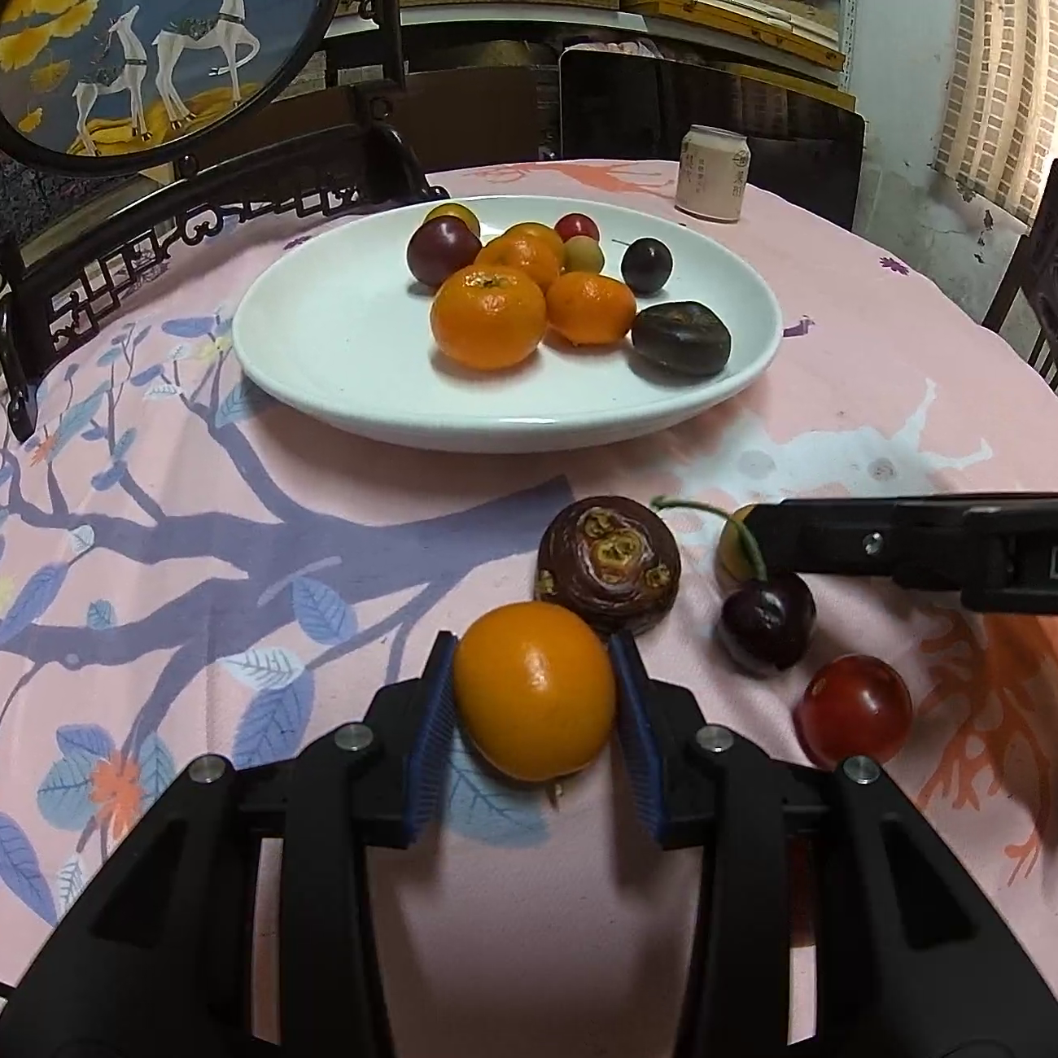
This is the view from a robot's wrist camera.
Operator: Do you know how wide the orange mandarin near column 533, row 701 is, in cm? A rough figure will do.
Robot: I'd say 3cm.
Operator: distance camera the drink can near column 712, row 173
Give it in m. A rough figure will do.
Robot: It's about 0.35m away.
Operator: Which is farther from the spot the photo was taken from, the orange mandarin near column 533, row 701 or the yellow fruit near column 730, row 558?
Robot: It would be the yellow fruit.
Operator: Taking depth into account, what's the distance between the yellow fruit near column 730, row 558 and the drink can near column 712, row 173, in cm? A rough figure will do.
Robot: Estimated: 39cm.
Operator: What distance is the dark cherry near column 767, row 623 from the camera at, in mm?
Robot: Looks like 113mm.
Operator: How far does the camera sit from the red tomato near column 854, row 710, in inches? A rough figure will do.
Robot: It's about 4in away.
